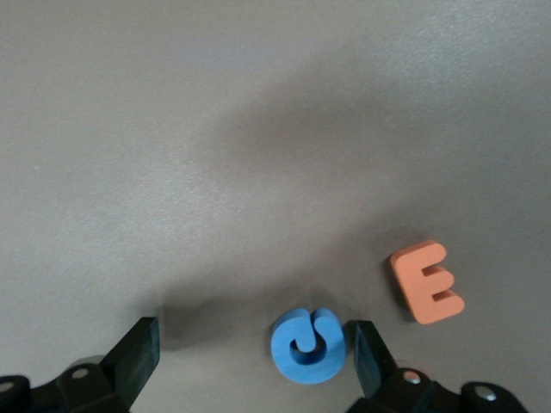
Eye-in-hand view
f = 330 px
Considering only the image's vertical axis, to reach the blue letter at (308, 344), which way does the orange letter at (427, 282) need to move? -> down
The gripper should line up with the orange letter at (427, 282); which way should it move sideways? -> right
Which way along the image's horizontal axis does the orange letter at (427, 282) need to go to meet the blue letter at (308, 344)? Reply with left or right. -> left
